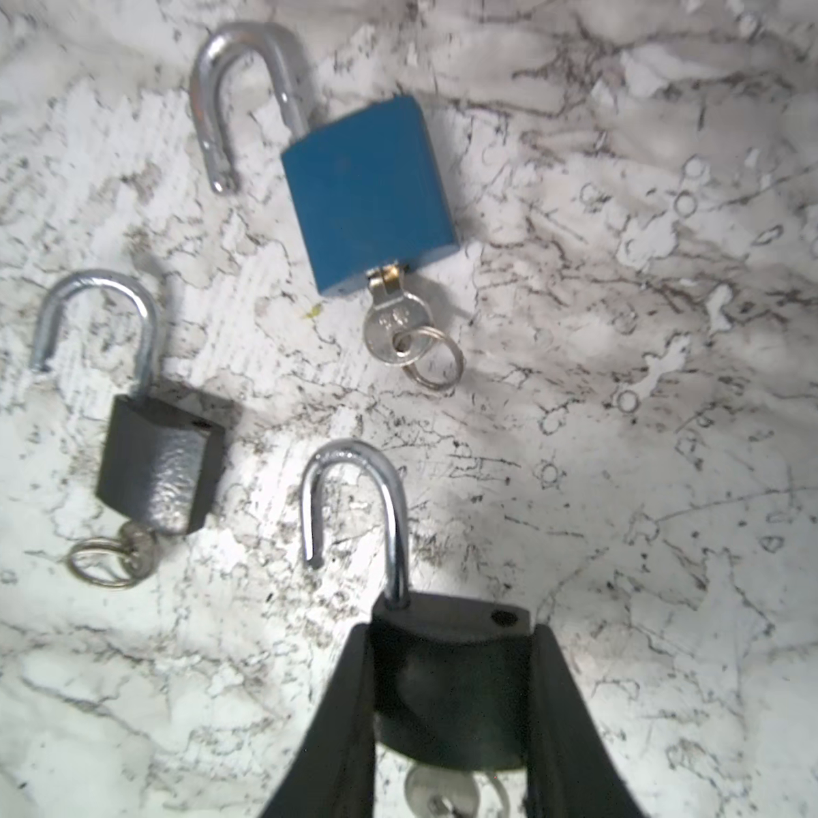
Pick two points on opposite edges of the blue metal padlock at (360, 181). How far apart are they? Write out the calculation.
Real size ≈ 3.9 cm
Edge pixels: (303, 237), (424, 120)
Size in pixels = sqrt((424 - 303)^2 + (237 - 120)^2) = 168 px
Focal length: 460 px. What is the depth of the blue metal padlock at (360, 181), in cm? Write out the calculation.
Depth = focal length * real size / size in pixels = 460 * 3.9 / 168 = 10.7 cm
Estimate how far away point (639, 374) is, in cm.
11.6
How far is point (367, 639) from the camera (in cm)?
8.6
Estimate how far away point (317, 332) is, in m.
0.127
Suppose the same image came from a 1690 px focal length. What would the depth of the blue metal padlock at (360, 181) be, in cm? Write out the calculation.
Depth = focal length * real size / size in pixels = 1690 * 3.9 / 168 = 39.2 cm
